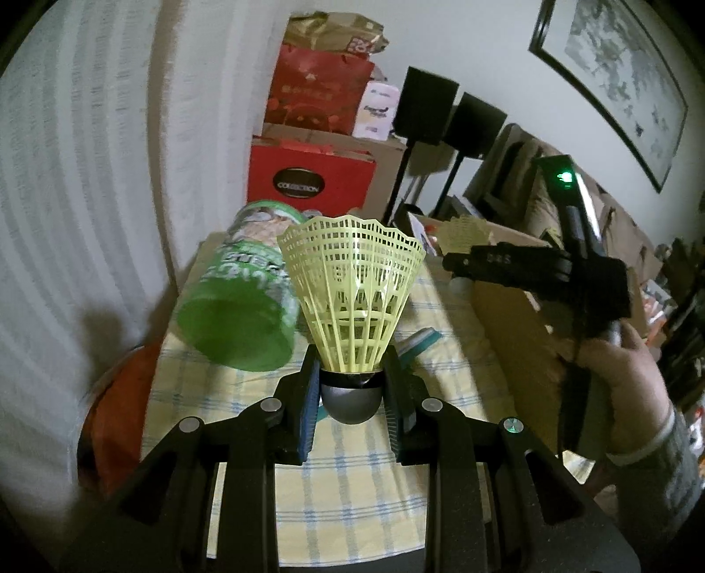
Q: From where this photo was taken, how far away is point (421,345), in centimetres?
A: 29.7 cm.
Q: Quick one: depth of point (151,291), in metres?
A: Point (151,291) sits about 0.321 m away.
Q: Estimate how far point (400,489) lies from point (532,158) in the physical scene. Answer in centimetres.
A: roughly 115.7 cm
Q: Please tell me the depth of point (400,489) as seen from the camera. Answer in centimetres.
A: Somewhere near 18.1 cm.
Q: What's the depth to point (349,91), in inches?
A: 20.8 in.
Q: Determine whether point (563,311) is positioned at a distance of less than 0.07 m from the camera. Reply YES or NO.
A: NO
